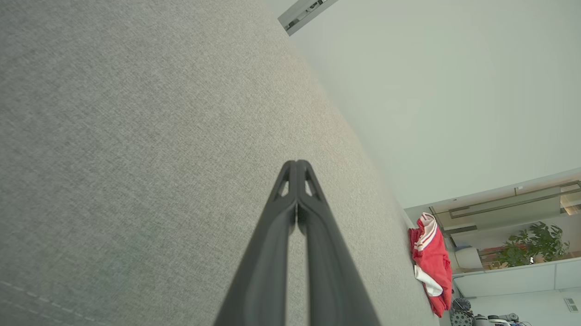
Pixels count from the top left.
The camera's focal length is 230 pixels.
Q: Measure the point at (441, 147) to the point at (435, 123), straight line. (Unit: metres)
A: 0.103 metres
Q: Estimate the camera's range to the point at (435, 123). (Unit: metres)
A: 0.762 metres
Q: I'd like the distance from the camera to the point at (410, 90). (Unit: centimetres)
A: 71.5 centimetres
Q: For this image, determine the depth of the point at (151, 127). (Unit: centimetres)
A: 15.3 centimetres
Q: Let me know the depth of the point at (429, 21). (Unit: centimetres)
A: 59.0 centimetres
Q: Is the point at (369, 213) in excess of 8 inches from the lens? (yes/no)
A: Yes
